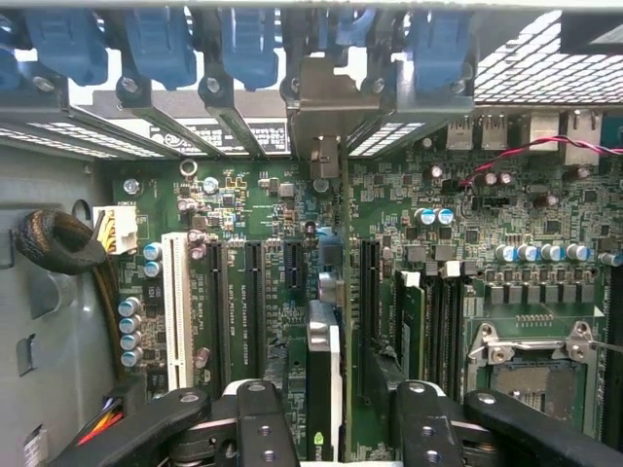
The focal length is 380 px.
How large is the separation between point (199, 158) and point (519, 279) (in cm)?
18.8

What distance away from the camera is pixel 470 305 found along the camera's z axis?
0.703 ft

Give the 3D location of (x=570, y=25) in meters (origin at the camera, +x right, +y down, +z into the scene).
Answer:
(0.051, -0.042, 0.075)

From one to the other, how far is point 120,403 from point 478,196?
0.214 metres

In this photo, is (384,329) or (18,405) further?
(384,329)

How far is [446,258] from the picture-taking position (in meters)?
0.208

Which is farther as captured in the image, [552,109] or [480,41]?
[552,109]

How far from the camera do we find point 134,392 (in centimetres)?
19.6

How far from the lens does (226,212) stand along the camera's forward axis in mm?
206

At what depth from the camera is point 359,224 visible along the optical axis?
0.209 meters

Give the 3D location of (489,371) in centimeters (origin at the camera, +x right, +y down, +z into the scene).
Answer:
(10.2, 7.6, 21.7)

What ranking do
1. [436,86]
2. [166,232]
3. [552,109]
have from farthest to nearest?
[166,232], [552,109], [436,86]

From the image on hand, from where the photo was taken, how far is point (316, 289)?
0.210 m

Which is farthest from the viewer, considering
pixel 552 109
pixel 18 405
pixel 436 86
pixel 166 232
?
pixel 166 232

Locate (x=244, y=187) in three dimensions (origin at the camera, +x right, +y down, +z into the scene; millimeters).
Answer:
(-35, -27, 205)

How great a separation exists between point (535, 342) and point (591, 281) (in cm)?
4.7

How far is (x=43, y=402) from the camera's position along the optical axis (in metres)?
0.157

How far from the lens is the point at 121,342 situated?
201 millimetres

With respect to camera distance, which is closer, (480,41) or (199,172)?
(480,41)

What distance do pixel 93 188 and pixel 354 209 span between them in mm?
137

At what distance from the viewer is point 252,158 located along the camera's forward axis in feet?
0.662

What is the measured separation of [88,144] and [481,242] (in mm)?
195

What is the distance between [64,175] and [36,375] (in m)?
0.086
